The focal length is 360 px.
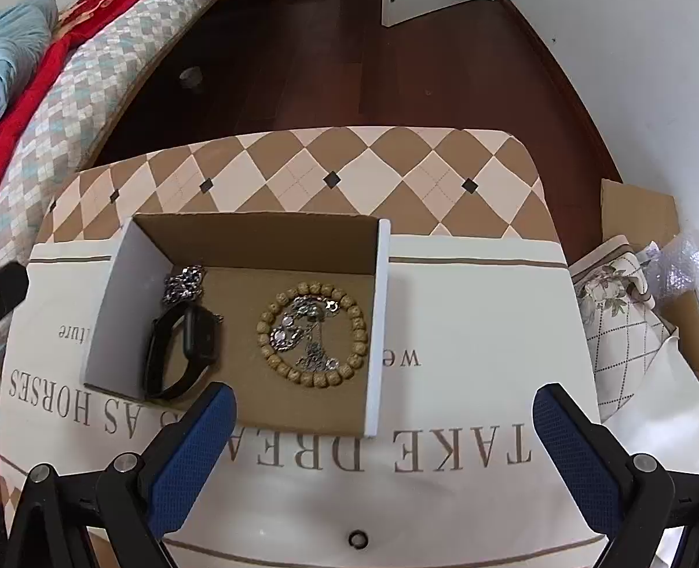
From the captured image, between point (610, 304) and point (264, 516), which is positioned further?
point (610, 304)

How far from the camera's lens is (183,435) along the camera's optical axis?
80mm

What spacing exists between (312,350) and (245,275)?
7.9cm

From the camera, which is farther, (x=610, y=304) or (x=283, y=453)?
(x=610, y=304)

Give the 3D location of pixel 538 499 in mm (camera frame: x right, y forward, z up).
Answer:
(126, 188, -150)

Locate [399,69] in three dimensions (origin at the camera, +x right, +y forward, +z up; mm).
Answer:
(158, 1078, 748)

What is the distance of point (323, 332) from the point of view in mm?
246

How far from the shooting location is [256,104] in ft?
3.383

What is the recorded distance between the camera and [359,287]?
257 mm

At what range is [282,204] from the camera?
0.963 ft

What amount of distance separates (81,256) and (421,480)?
1.203ft

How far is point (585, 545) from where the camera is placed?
0.166 meters

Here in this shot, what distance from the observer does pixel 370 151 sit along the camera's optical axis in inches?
12.39

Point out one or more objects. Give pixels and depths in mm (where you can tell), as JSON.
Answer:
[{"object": "cardboard box", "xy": [259, 238], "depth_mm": 231}, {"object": "bead bracelet", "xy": [311, 334]}, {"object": "watch", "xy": [184, 348], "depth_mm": 215}]

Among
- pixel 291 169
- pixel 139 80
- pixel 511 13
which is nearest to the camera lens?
pixel 291 169

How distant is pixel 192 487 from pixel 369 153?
11.79 inches

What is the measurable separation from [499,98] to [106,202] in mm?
1159

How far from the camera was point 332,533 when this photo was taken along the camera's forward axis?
0.191 meters
